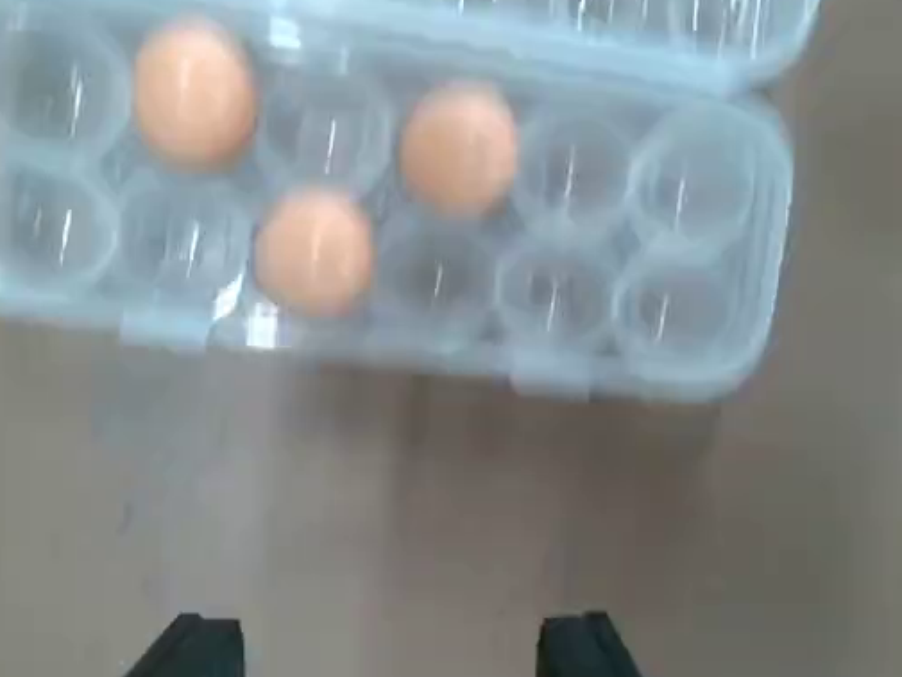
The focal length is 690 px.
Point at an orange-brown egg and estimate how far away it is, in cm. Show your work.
Pixel: (314, 242)
Opposite edges: (314, 188), (314, 316)
Size in pixels = 316 - 188 = 128 px
Physical size ≈ 4.6 cm
Distance from the camera = focal length · physical size / size in pixels = 690 · 4.6 / 128 = 24.8 cm
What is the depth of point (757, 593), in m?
0.317
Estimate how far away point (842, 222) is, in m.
0.297
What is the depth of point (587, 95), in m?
0.256
